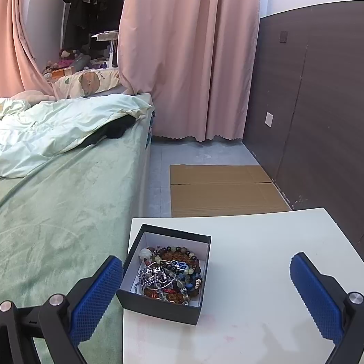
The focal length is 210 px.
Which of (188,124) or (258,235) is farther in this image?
(188,124)

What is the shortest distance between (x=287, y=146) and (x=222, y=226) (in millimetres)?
1019

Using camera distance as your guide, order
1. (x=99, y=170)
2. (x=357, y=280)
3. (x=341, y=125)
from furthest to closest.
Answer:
(x=341, y=125)
(x=99, y=170)
(x=357, y=280)

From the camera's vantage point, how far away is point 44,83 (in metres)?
1.415

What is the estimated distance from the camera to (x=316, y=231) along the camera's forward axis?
0.378 meters

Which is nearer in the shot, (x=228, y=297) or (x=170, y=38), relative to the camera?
(x=228, y=297)

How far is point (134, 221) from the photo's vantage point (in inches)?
15.96

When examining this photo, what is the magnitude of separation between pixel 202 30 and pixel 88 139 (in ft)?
4.100

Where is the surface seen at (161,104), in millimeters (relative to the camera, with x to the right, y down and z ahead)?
(-181, -634, 1641)

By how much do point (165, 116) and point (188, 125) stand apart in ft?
0.722

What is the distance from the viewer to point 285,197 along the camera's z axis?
1.212 m

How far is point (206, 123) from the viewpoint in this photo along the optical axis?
1733 millimetres

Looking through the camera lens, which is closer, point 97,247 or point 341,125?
point 97,247

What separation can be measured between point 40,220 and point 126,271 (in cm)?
27.7

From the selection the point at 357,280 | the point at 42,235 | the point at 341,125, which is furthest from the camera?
the point at 341,125

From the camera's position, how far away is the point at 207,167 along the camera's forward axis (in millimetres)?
1519

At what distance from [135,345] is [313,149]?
110.1 centimetres

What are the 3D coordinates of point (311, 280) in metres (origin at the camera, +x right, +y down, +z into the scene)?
(0.058, 0.045, 0.075)

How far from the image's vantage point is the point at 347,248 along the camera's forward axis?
1.074 feet

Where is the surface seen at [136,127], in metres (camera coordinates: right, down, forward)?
(-0.198, -0.234, 0.879)

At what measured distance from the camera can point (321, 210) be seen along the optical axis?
0.435 meters

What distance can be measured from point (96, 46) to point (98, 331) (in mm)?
3155

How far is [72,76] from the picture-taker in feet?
4.930
